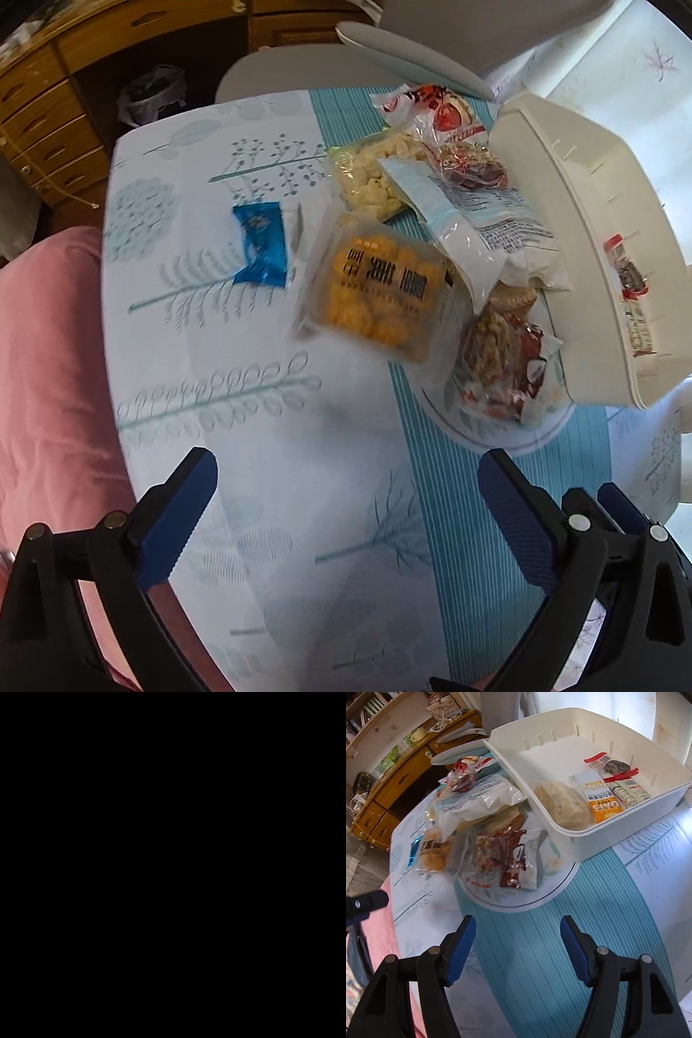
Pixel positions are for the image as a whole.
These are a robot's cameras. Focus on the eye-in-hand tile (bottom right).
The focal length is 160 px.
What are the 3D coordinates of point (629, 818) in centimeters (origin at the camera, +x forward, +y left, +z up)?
(12.8, -10.8, 4.7)

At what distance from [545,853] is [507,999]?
20.5 cm

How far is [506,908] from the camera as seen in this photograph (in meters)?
0.207

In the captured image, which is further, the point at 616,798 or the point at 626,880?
the point at 616,798

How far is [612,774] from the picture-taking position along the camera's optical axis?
0.228m

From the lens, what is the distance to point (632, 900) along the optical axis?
16.1 centimetres

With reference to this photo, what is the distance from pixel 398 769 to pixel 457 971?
1.095 meters

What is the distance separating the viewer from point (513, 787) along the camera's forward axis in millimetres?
213

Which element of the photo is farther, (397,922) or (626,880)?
(397,922)

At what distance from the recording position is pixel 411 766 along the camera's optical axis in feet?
2.236

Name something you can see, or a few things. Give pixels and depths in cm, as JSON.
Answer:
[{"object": "pale bun", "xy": [559, 803], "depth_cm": 19.1}, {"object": "white bin", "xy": [597, 830], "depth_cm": 12.1}, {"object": "orange oat sachet", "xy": [600, 798], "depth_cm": 20.0}, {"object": "cloth", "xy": [533, 958], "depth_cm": 17.3}, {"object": "round plate", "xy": [559, 886], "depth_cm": 19.6}]

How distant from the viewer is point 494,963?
0.184m

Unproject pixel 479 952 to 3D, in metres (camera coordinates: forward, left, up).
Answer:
(0.195, 0.054, -0.119)

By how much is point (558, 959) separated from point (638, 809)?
183mm

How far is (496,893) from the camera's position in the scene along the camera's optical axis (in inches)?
8.63

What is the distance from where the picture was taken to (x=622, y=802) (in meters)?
0.201

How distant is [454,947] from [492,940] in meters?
0.133

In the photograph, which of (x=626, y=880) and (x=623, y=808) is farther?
(x=623, y=808)
